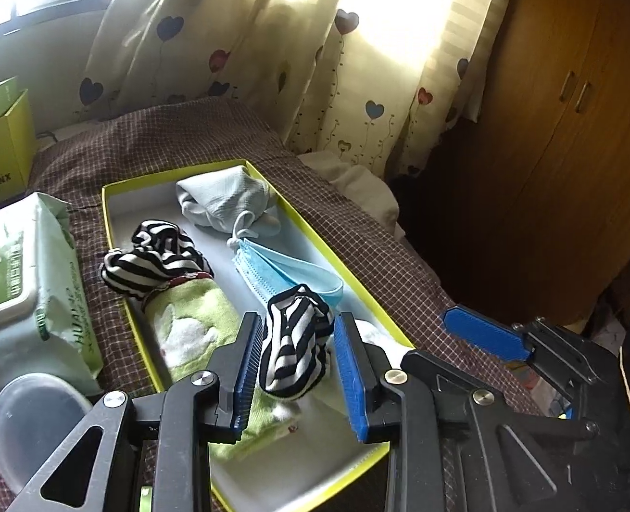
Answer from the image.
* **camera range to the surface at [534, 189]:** 654 mm
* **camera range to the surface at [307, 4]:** 394 mm
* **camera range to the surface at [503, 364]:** 240 mm
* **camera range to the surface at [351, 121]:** 699 mm
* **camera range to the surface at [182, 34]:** 326 mm
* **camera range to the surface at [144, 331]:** 156 mm
